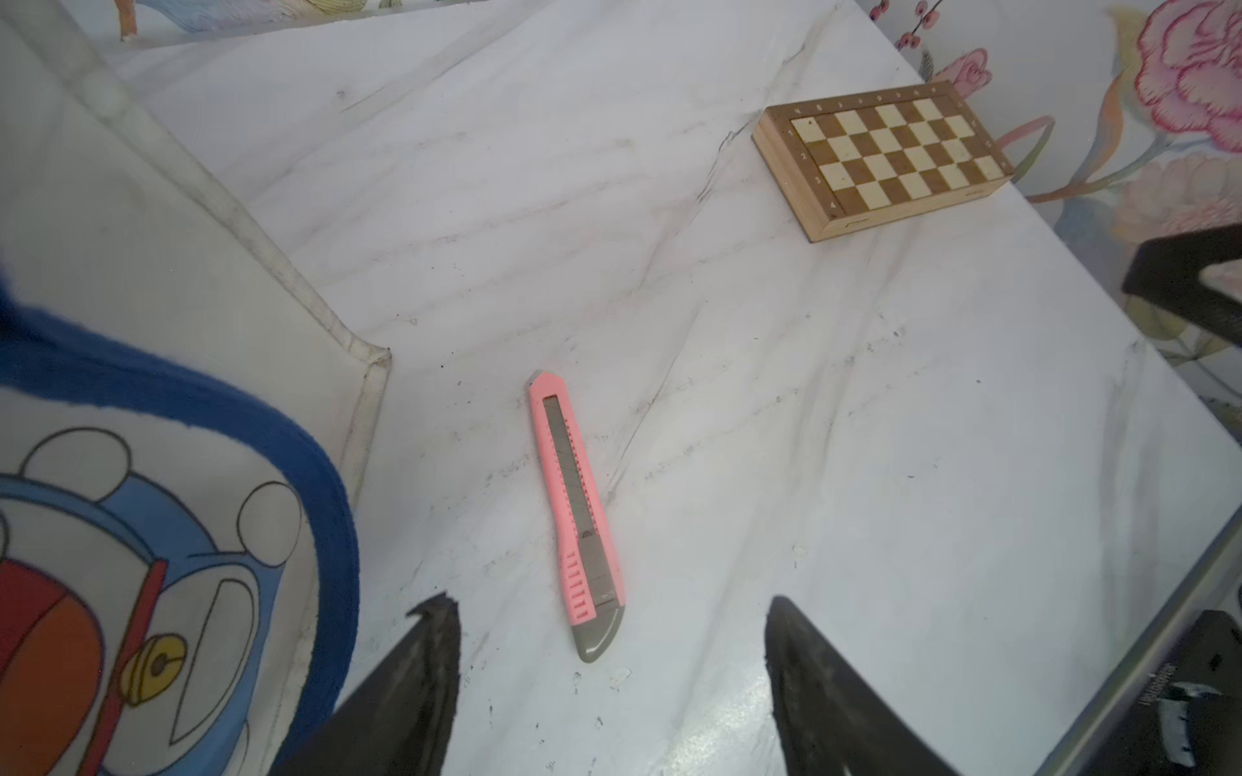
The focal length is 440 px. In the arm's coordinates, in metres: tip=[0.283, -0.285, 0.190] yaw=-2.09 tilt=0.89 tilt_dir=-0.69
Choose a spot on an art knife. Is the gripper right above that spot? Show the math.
Art knife: at (579, 517)
Where the gripper would land: (555, 593)
Error right in the picture ≈ 0.011 m
Error up in the picture ≈ 0.040 m
Picture right, in the arm's axes = (cos(yaw), sin(yaw)) = (cos(-2.09), sin(-2.09)) = (-0.496, -0.868)
Picture up, in the arm's axes = (-sin(yaw), cos(yaw)) = (0.868, -0.496)
Move = error right · picture right + error up · picture up = 0.011 · (-0.496, -0.868) + 0.040 · (0.868, -0.496) = (0.029, -0.029) m
Goal = tip + move = (0.283, -0.285) + (0.029, -0.029) = (0.312, -0.314) m
Length of the move = √(0.029² + (-0.029)²) = 0.041 m
Lined up (within 0.02 m)? 0.041 ≥ 0.02, so no
